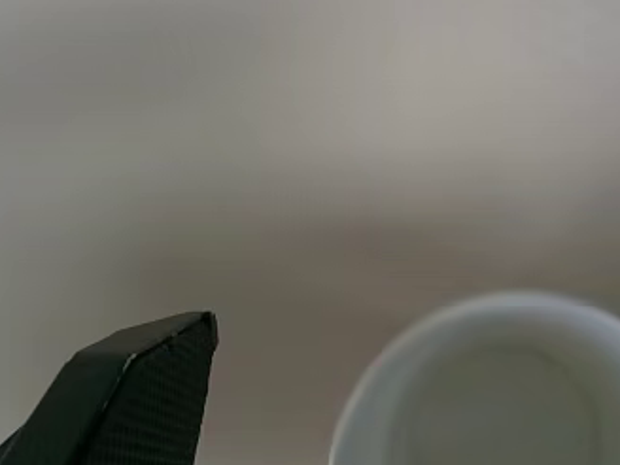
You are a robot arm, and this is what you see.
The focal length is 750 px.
Depth of pixel <65, 392> from the viewer?
[A] 4 centimetres
[B] 7 centimetres
[C] 3 centimetres
[D] 2 centimetres
[B] 7 centimetres
How much distance separates the camera from pixel <150, 445>?
[A] 84 centimetres
[B] 17 centimetres
[C] 8 centimetres
[D] 38 centimetres
[C] 8 centimetres
By what amount is pixel <184, 435> deeper than pixel <48, 443>?
3 centimetres.
